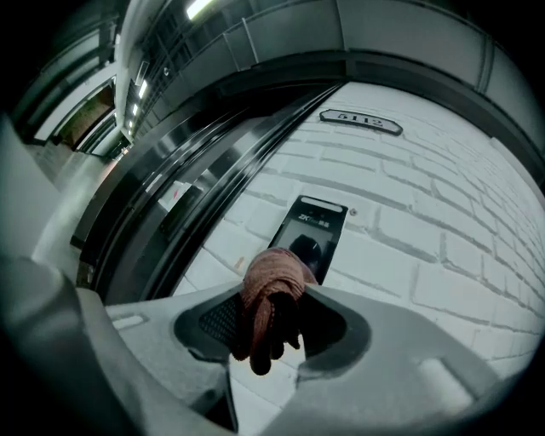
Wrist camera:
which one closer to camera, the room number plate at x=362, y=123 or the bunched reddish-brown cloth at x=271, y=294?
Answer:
the bunched reddish-brown cloth
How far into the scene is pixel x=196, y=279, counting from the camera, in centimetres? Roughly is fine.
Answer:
18 centimetres
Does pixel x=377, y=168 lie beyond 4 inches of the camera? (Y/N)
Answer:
Y
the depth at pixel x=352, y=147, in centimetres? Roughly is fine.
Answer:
24 centimetres
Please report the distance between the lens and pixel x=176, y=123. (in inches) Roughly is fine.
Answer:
55 inches
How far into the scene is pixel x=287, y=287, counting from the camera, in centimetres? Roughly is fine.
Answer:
8 centimetres
